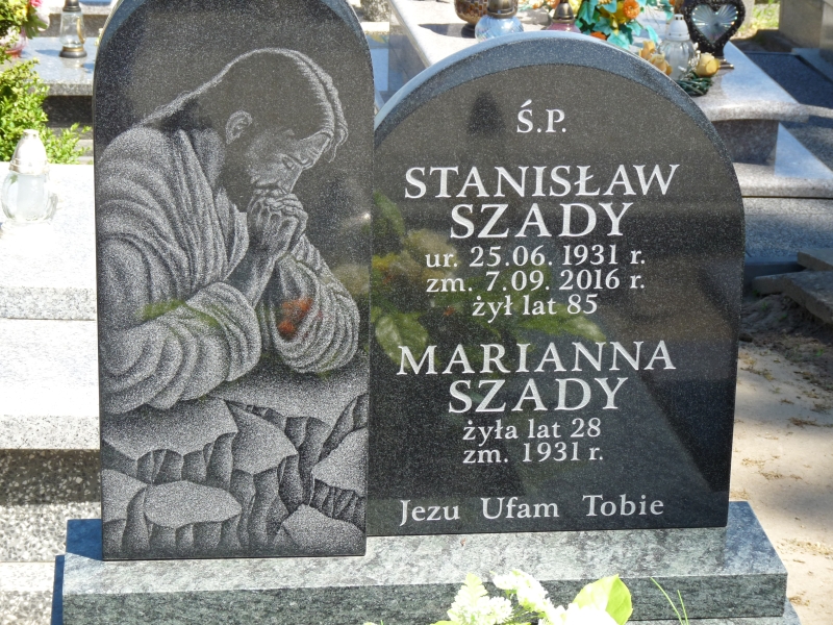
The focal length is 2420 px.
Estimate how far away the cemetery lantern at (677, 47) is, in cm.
578.0
